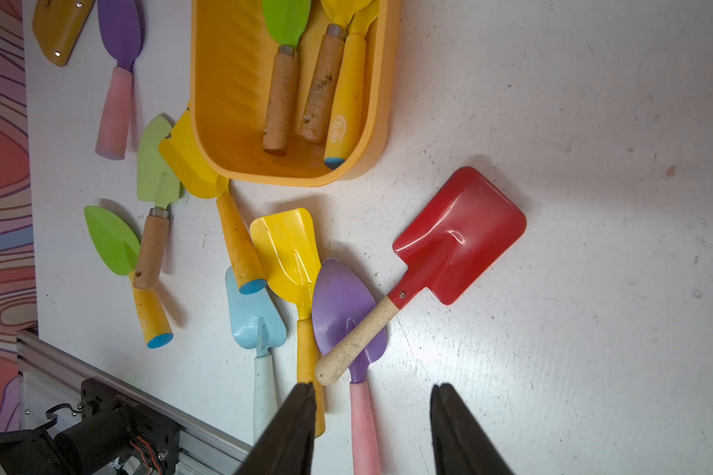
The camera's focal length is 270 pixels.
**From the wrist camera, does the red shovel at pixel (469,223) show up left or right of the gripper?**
Relative to my fingers, the red shovel at pixel (469,223) is on my right.

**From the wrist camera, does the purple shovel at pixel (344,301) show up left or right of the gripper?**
Relative to my fingers, the purple shovel at pixel (344,301) is on my left.

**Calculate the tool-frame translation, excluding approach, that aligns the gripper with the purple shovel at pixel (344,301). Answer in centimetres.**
The sideways and vertical offset from the gripper's axis to the purple shovel at pixel (344,301) is 3.5 centimetres to the left and 7.1 centimetres down.

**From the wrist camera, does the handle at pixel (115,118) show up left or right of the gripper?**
Relative to my fingers, the handle at pixel (115,118) is on my left.

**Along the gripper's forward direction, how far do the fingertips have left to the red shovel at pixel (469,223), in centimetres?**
Projected onto the approach axis, the distance from the fingertips to the red shovel at pixel (469,223) comes to 13.6 centimetres.

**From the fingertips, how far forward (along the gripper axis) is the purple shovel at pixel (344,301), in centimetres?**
In the gripper's forward direction, the gap from the tips to the purple shovel at pixel (344,301) measures 14.4 centimetres.

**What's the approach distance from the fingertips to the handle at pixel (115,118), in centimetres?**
The handle at pixel (115,118) lies ahead of the gripper tips, along the gripper axis, by 28.4 centimetres.

